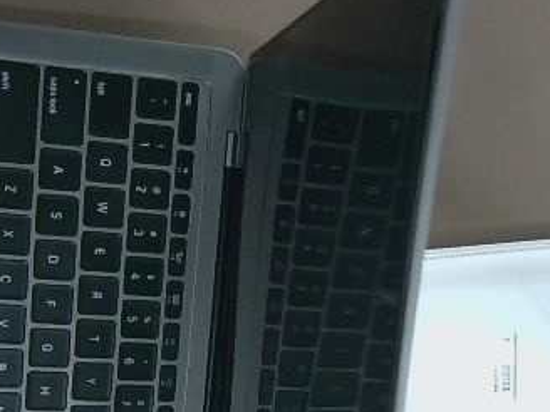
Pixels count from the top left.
The spot at pixel (141,335) is further than the spot at pixel (304,176) by how much, in centimetres? Just the number.
9.7

What's the z-distance of the spot at pixel (238,164) from the camera, in centimetres? Just the number.
35.2

Checking: how far is the spot at pixel (512,56) from my camera right now, in centimetres? Just the number.
39.5

How far is the spot at pixel (20,357) from where the picture was taken, in centimetres? Just the number.
33.4

Okay, the spot at pixel (510,404) versus the spot at pixel (403,205): which one's closer to the camera?
spot at pixel (403,205)

Distance from the spot at pixel (20,357) to the spot at pixel (403,205), in centimetres? Just the number.
22.3

Calculate the distance from the spot at pixel (510,404) to the spot at pixel (304,176). I need it in centimetres. Just the number.
22.1

